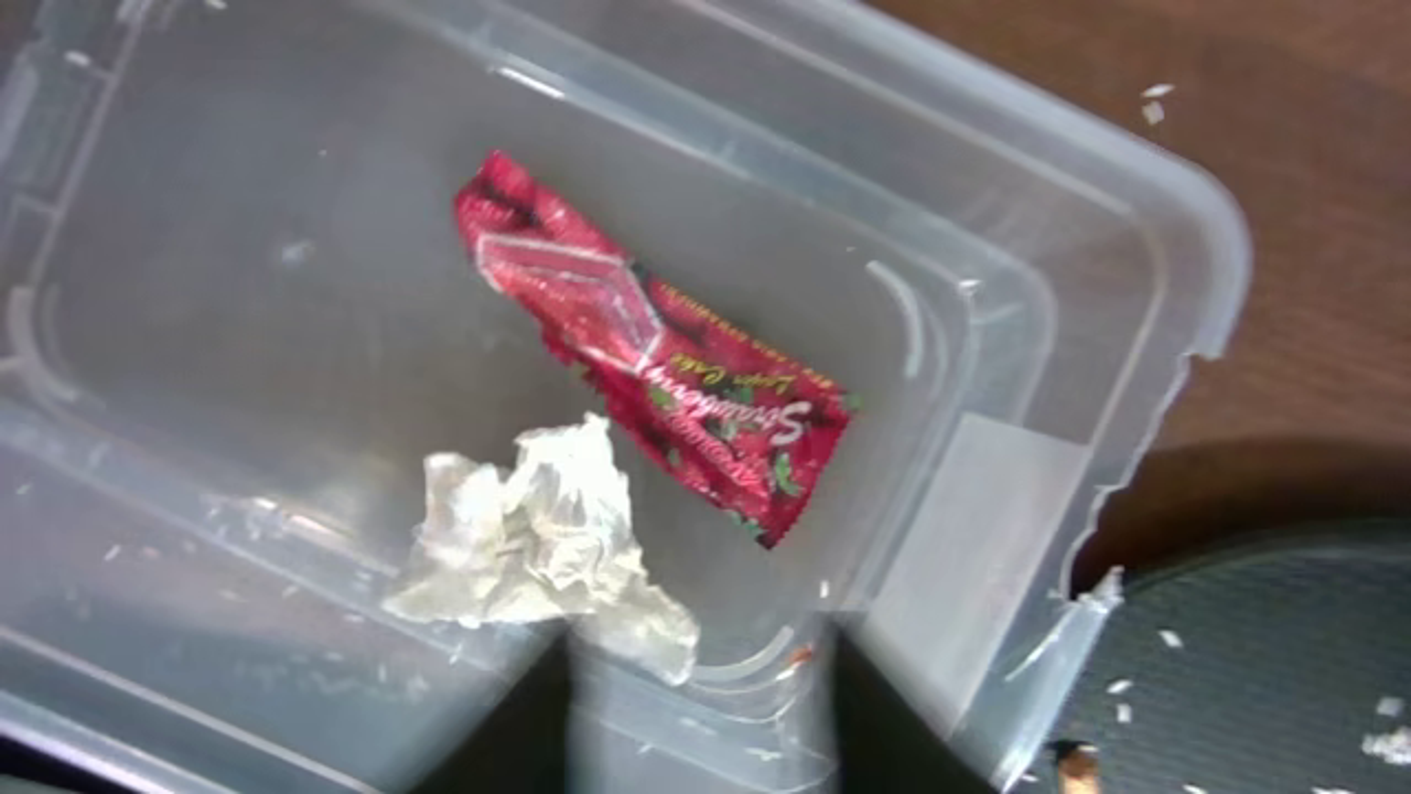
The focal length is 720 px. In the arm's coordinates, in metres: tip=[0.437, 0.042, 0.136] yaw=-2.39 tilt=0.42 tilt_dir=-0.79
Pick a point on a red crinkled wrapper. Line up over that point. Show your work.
Red crinkled wrapper: pixel (733, 415)
Going straight down, the gripper lands at: (708, 496)
Offset right in the picture ≈ 0.006 m
Offset up in the picture ≈ 0.024 m
Picture right, in the arm's axes = (cos(yaw), sin(yaw)) = (cos(-2.39), sin(-2.39)) = (-0.731, -0.683)
Picture up, in the arm's axes = (-sin(yaw), cos(yaw)) = (0.683, -0.731)
Move = offset right × picture right + offset up × picture up = 0.006 × (-0.731, -0.683) + 0.024 × (0.683, -0.731) = (0.012, -0.022) m
Goal = tip + move = (0.437, 0.042) + (0.012, -0.022) = (0.449, 0.020) m
Distance to move = √(0.012² + (-0.022)²) = 0.025 m
Already lined up (within 0.02 m)? 0.025 ≥ 0.02, so no
